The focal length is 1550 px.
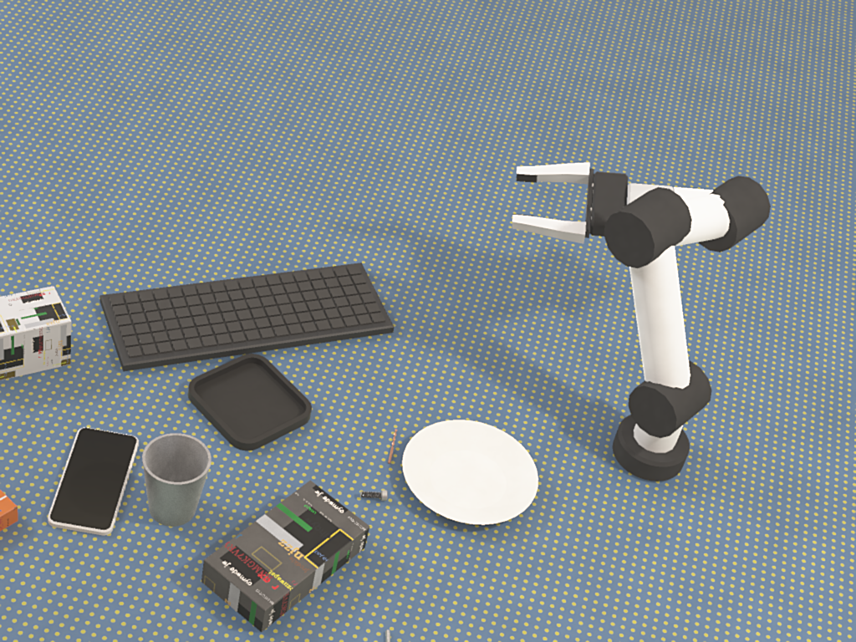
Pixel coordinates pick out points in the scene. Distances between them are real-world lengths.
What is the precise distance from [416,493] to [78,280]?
54.6 centimetres

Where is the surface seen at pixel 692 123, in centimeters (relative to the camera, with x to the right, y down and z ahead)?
(43.2, -32.3, 252.8)

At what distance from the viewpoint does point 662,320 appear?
181.0cm

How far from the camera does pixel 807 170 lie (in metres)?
2.483

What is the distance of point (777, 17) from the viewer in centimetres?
283.4

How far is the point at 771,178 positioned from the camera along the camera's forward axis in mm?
2451

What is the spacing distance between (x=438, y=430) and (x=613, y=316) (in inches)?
14.57

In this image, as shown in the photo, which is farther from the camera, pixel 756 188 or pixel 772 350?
pixel 772 350

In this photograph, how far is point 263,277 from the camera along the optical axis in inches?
80.71

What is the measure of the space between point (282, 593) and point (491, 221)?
77.7cm

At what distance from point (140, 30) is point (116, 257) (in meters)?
0.550

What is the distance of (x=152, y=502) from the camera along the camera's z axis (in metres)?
1.723

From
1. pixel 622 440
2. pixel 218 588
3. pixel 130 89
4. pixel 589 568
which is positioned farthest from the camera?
pixel 130 89

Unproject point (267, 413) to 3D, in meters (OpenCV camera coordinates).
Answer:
(-0.196, 0.113, 1.892)

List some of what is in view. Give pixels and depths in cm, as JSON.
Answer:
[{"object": "keyboard", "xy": [243, 315], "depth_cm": 199.1}, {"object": "cup", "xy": [175, 466], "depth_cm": 175.7}]

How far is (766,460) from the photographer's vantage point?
1.984 m

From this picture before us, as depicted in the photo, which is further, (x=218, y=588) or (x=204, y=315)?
(x=204, y=315)

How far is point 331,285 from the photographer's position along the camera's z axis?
2.062 meters
